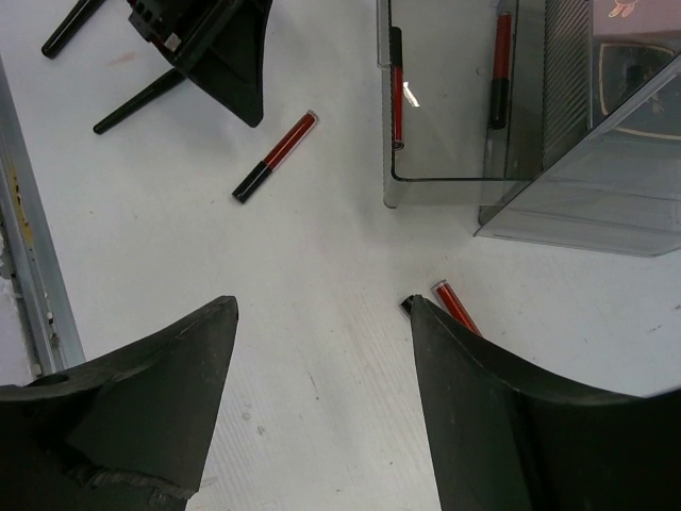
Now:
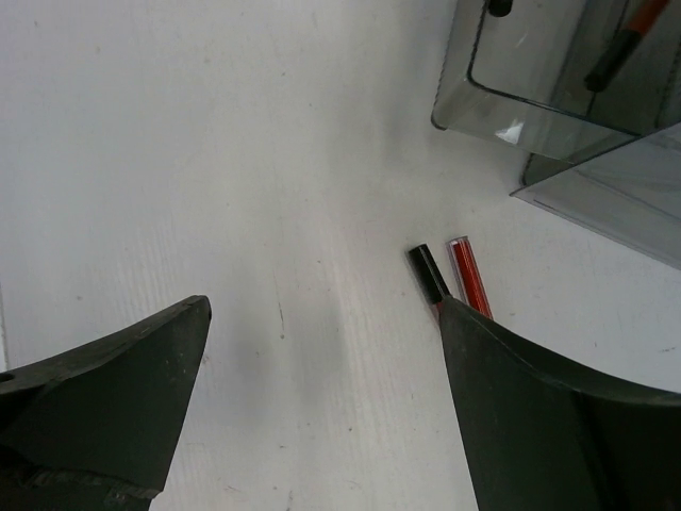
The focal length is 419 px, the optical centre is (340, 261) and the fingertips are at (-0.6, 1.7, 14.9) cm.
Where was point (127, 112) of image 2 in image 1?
[163, 255]
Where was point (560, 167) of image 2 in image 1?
[498, 209]
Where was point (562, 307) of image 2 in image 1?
[546, 315]
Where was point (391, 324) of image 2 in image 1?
[402, 366]
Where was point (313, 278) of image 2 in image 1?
[330, 345]
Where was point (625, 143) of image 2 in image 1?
[527, 185]
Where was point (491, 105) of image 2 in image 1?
[424, 187]
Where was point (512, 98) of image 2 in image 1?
[436, 180]
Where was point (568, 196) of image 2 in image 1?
[518, 225]
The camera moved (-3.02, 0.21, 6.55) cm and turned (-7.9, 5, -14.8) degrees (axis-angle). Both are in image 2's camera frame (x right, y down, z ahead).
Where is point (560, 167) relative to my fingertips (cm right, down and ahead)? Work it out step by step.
Same point in image 1: (498, 209)
Lens distortion: small
Corrected for the turn = (498, 209) rotated by (7.9, -5, 14.8) degrees = (476, 190)
Disparity in x = 476 − 560 = -84 px
Pixels from centre = 476 − 340 = 136 px
Depth = (focal length × move right − pixels from centre × move ahead) / disparity = (419 × (-3.02) − 136 × 6.55) / (-84) = (-1265.38 − 890.8) / (-84) = -2156.18 / (-84) = 25.7 cm
Right of the camera = (x − centre x) × depth / focal length = (560 − 340) × 25.7 / 419 = 13.5 cm
Down from the camera = (y − centre y) × depth / focal length = (167 − 261) × 25.7 / 419 = -5.8 cm
Offset = (right, down, depth) − fingertips = (13.5, -5.8, 25.7) − (-0.6, 1.7, 14.9) = (14.1, -7.5, 10.8) cm
Between the fingers? no
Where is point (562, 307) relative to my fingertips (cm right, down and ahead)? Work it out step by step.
Same point in image 1: (546, 315)
Lens distortion: small
Corrected for the turn = (546, 315) rotated by (7.9, -5, 14.8) degrees = (488, 300)
Disparity in x = 488 − 562 = -74 px
Pixels from centre = 488 − 340 = 148 px
Depth = (focal length × move right − pixels from centre × move ahead) / disparity = (419 × (-3.02) − 148 × 6.55) / (-74) = (-1265.38 − 969.4) / (-74) = -2234.78 / (-74) = 30.2 cm
Right of the camera = (x − centre x) × depth / focal length = (562 − 340) × 30.2 / 419 = 16.0 cm
Down from the camera = (y − centre y) × depth / focal length = (307 − 261) × 30.2 / 419 = 3.3 cm
Offset = (right, down, depth) − fingertips = (16.0, 3.3, 30.2) − (-0.6, 1.7, 14.9) = (16.6, 1.6, 15.3) cm
Between the fingers? no
